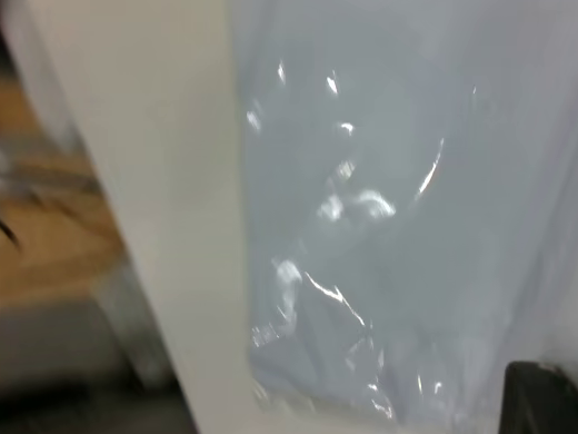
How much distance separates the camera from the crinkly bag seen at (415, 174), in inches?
Its depth is about 7.5 in.
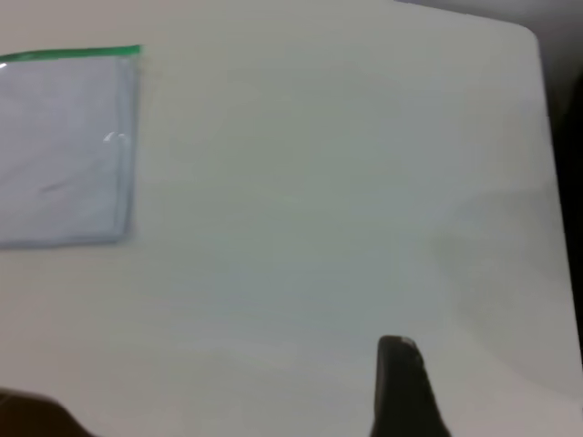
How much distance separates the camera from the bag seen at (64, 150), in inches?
Its depth is about 21.5 in.
